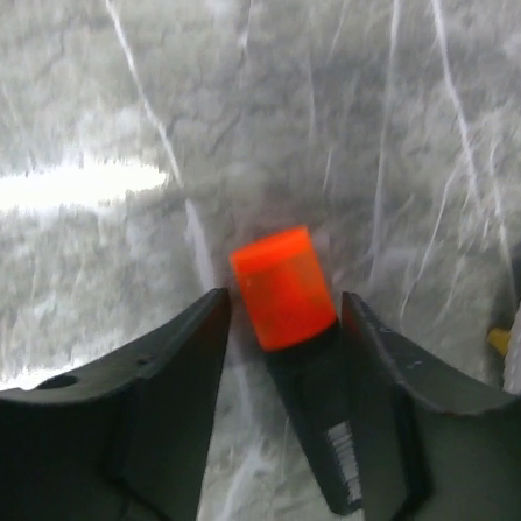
The gap from the gripper tips to the orange-capped black marker at [277, 272] is around two centimetres.
